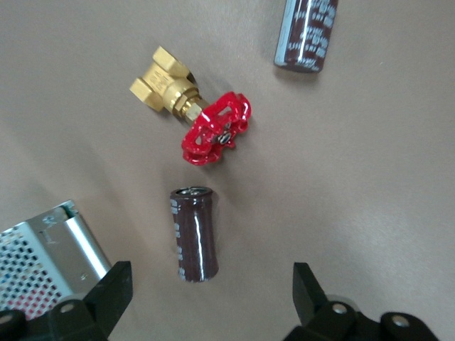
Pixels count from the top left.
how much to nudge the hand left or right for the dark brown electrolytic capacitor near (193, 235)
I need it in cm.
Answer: It comes to 1.4cm left.
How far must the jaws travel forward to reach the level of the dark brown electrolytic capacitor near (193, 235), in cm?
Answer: Around 1.9cm to go.
